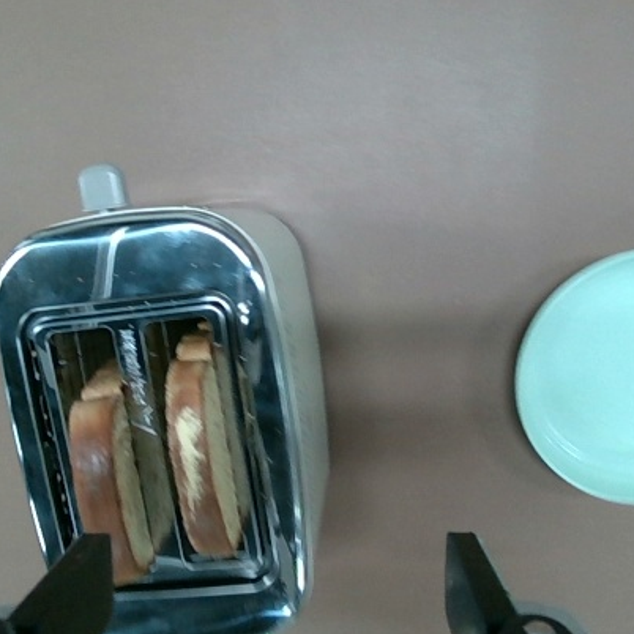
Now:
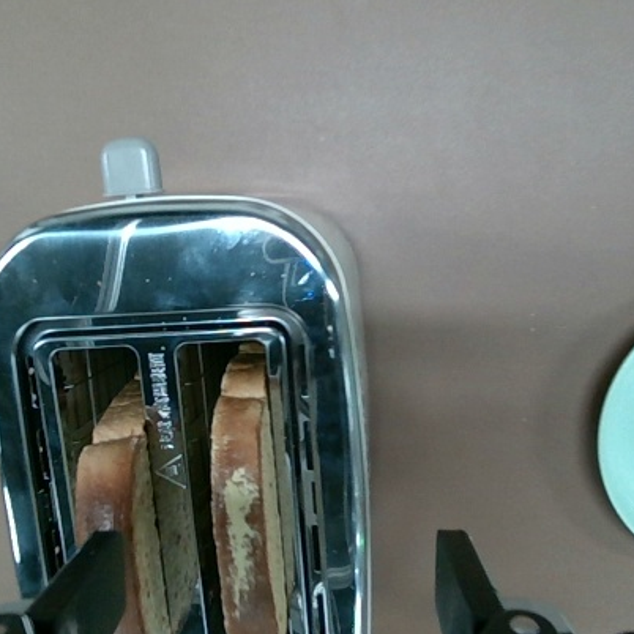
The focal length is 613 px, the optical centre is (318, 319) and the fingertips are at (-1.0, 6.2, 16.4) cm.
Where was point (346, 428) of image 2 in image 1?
[274, 379]
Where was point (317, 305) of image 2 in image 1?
[245, 287]
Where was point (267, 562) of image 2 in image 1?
[212, 477]
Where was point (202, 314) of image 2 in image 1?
[159, 299]
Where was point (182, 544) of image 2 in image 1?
[159, 483]
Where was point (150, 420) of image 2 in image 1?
[126, 383]
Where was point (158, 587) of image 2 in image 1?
[139, 511]
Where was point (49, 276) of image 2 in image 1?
[42, 276]
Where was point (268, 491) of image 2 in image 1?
[213, 427]
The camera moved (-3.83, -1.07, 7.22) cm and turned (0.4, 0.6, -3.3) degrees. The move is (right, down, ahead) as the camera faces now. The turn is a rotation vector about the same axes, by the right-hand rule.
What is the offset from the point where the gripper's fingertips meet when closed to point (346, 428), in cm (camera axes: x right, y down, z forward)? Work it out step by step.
Same point in image 1: (274, 379)
Lens distortion: small
Corrected for the turn = (274, 379) rotated by (-0.4, -0.6, 3.3) degrees = (264, 381)
Shift in x = 264 − 346 = -82 px
Pixels from centre = 264 − 318 = -54 px
Depth = (focal length × move right − pixels from centre × move ahead) ÷ shift = (613 × (-3.83) − (-54) × 7.22) ÷ (-82) = (-2347.79 − (-389.88)) ÷ (-82) = -1957.91 ÷ (-82) = 23.9 cm
Right of the camera = (x − centre x) × depth ÷ focal length = (346 − 318) × 23.9 ÷ 613 = 1.1 cm
Down from the camera = (y − centre y) × depth ÷ focal length = (428 − 319) × 23.9 ÷ 613 = 4.2 cm
From the fingertips = (right, down, depth) − fingertips = (1.1, 4.2, 23.9) − (-1.0, 6.2, 16.4) = (2.1, -2.0, 7.5) cm
Would closing now pinch that exact spot? no
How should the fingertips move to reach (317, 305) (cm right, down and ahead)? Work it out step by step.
Same point in image 1: (245, 287)
Lens distortion: small
Corrected for the turn = (245, 287) rotated by (-0.4, -0.6, 3.3) degrees = (240, 287)
Shift in x = 240 − 317 = -77 px
Pixels from centre = 240 − 318 = -78 px
Depth = (focal length × move right − pixels from centre × move ahead) ÷ shift = (613 × (-3.83) − (-78) × 7.22) ÷ (-77) = (-2347.79 − (-563.16)) ÷ (-77) = -1784.63 ÷ (-77) = 23.2 cm
Right of the camera = (x − centre x) × depth ÷ focal length = (317 − 318) × 23.2 ÷ 613 = 0.0 cm
Down from the camera = (y − centre y) × depth ÷ focal length = (305 − 319) × 23.2 ÷ 613 = -0.5 cm
From the fingertips = (right, down, depth) − fingertips = (0.0, -0.5, 23.2) − (-1.0, 6.2, 16.4) = (1.0, -6.7, 6.8) cm
Would closing now pinch that exact spot? no
